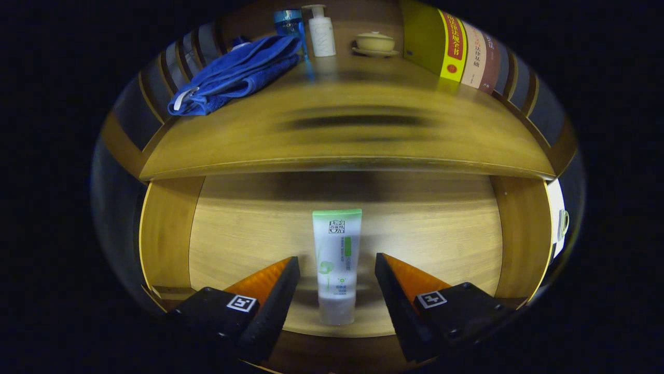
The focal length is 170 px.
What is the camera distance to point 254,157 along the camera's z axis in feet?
0.287

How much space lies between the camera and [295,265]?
0.461 ft

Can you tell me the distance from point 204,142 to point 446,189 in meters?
0.289

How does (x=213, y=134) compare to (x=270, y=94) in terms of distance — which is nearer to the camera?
(x=213, y=134)

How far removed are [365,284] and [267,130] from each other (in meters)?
0.191

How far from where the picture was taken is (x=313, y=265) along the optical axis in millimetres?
175

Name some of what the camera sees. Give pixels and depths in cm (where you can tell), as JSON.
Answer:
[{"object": "blue bottle", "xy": [288, 21]}, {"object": "saucer", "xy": [375, 53]}, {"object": "drawer", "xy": [233, 234], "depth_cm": 19.5}, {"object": "white pump bottle", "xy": [321, 32]}, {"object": "green-capped tube", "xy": [336, 265]}, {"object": "folded blue towel", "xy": [236, 72]}]

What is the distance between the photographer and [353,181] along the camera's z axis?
22.0 cm

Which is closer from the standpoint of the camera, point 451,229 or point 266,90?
point 266,90

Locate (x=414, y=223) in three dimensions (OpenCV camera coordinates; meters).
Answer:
(0.094, 0.041, 0.188)

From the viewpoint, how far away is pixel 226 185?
23.3cm

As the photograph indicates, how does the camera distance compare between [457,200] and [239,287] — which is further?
[457,200]

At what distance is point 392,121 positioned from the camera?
0.301 ft

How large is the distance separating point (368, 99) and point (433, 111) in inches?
1.99

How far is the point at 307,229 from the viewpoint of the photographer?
19.4 cm

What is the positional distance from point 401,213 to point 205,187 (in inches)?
12.43

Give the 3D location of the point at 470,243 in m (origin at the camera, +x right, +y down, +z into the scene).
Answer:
(0.179, 0.077, 0.165)

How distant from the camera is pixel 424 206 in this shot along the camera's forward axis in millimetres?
196
